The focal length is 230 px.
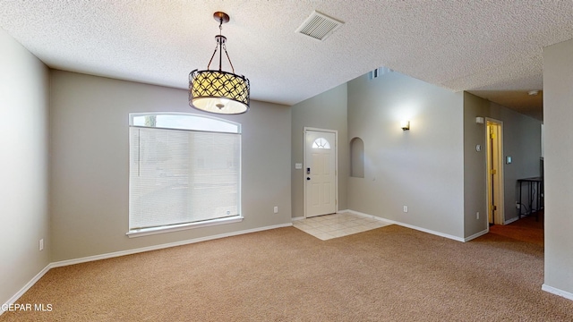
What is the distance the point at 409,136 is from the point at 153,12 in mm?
4456

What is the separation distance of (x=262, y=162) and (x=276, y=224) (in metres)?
1.25

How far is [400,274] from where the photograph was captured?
8.56 ft

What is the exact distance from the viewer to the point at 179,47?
234cm

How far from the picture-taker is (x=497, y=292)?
2.25m

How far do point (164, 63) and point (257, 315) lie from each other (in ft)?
9.36

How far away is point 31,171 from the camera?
8.00 feet

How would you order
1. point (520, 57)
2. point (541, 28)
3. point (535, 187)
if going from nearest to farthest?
point (541, 28) → point (520, 57) → point (535, 187)

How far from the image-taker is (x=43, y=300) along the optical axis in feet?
7.08

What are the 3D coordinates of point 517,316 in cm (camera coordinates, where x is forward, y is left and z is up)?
(190, -194, -130)

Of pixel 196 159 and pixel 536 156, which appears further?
pixel 536 156

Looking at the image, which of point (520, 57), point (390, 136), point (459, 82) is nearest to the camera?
point (520, 57)

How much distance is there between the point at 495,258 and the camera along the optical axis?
305cm

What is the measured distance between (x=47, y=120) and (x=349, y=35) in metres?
3.60

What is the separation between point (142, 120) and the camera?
3342 mm

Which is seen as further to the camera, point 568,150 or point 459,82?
point 459,82

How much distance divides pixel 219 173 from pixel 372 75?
408 centimetres

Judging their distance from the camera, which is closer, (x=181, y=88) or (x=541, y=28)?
(x=541, y=28)

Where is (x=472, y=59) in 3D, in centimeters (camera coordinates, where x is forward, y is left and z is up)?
(258, -211, 115)

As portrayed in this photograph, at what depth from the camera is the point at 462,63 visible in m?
2.70

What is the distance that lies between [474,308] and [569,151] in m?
1.74

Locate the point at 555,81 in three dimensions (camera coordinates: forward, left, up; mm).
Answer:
(2238, -2655, 782)

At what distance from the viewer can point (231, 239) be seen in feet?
12.5
